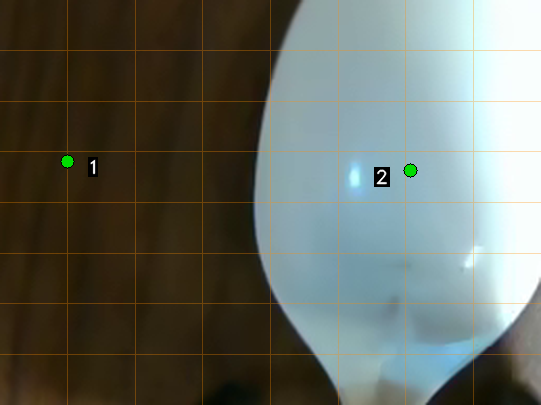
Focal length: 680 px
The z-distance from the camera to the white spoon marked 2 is 7.3 cm.
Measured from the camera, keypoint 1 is 9.2 cm away.
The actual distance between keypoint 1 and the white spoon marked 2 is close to 4.5 cm.
